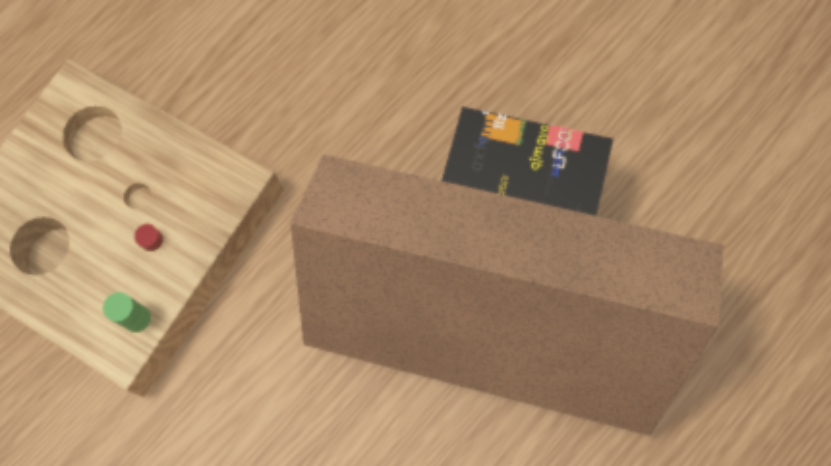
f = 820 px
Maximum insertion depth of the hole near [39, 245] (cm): 1.9
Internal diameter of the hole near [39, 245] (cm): 3.1
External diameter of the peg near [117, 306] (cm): 1.4
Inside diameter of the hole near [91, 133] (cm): 3.1
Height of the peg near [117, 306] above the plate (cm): 2.4
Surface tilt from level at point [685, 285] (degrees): 22
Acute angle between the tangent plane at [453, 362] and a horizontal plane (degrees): 68
